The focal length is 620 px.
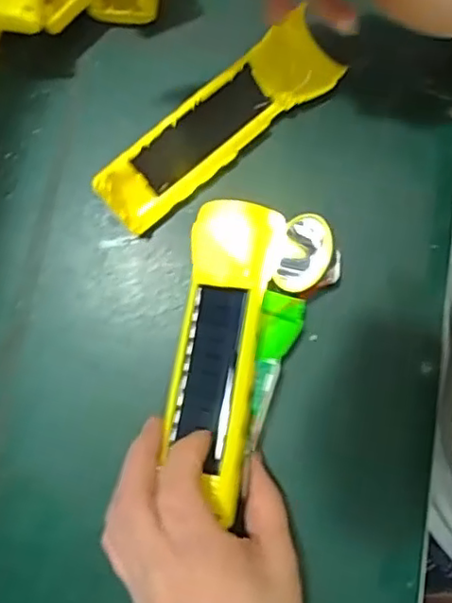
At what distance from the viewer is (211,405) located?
1.043ft

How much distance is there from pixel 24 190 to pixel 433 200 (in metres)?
0.250

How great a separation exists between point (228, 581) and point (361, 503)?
111 millimetres

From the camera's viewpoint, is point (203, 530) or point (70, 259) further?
point (70, 259)

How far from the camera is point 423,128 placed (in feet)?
1.232

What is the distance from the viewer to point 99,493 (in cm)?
36.5

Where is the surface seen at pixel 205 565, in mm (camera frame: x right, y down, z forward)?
(-8, 108, 274)

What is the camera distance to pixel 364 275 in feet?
1.203

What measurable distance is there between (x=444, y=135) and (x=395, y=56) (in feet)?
0.191

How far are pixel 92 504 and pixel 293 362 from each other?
13.8cm

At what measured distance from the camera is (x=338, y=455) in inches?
14.32

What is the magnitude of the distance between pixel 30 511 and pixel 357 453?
186 millimetres

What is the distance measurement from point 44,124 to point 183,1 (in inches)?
4.61

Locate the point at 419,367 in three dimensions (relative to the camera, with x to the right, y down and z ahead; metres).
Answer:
(0.112, 0.036, 0.361)

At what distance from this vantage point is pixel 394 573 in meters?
0.352

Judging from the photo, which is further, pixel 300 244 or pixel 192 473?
pixel 300 244

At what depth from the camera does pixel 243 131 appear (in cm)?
36.3

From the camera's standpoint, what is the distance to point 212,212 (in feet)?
1.102

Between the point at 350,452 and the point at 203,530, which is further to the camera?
the point at 350,452

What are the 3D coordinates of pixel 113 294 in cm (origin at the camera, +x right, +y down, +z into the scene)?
(-6.7, -0.7, 37.2)

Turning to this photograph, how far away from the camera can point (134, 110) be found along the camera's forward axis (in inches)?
14.74
